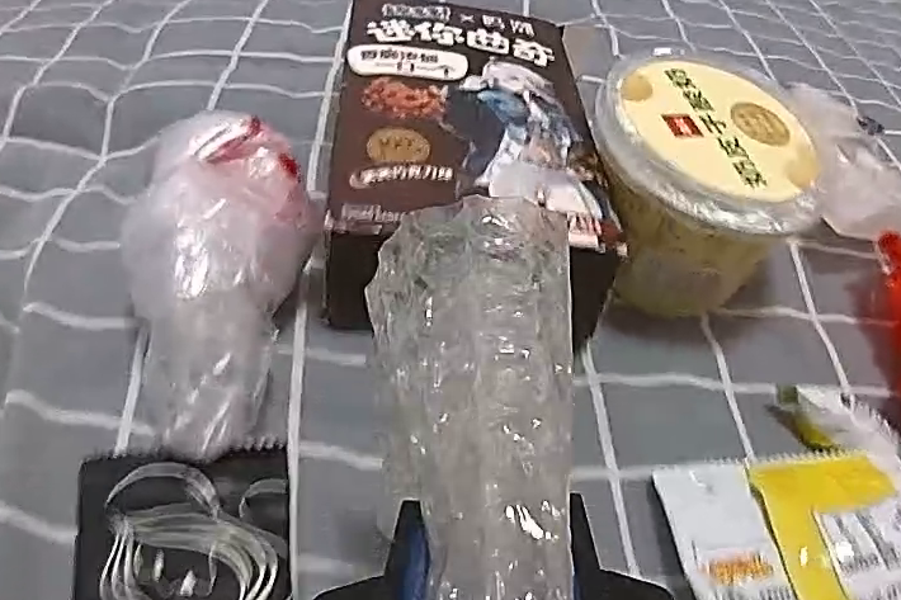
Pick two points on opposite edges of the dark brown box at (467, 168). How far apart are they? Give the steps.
Physical span ≈ 8.9 cm
Endpoints: (332, 157), (606, 181)
Apparent span = √((606 − 332)² + (181 − 157)²) = 275 px
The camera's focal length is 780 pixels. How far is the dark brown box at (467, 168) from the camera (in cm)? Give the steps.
Depth = focal length × physical span / apparent span = 780 × 8.9 / 275 = 25.2 cm
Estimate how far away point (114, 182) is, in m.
0.28
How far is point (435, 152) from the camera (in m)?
0.24
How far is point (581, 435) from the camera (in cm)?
24.5
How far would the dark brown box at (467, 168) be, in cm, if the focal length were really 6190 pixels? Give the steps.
Depth = focal length × physical span / apparent span = 6190 × 8.9 / 275 = 200.3 cm
